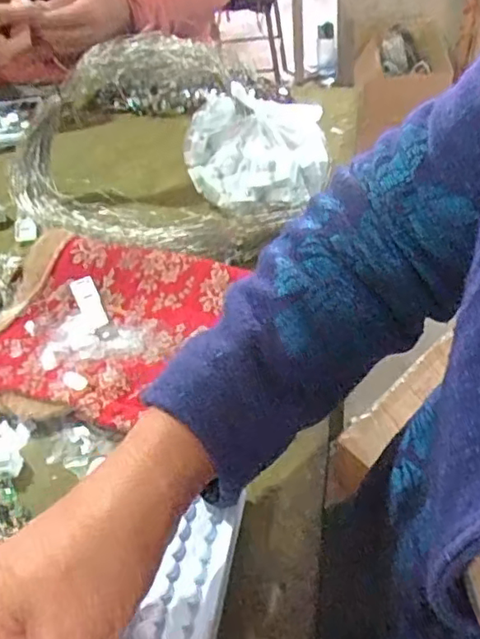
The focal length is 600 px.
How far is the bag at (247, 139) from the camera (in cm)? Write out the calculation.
Edges: (183, 155), (328, 156)
Actual span ≈ 14.4 cm
Apparent span = √((328 − 183)² + (156 − 155)²) = 145 px
Depth = focal length × actual span / apparent span = 600 × 14.4 / 145 = 59.6 cm
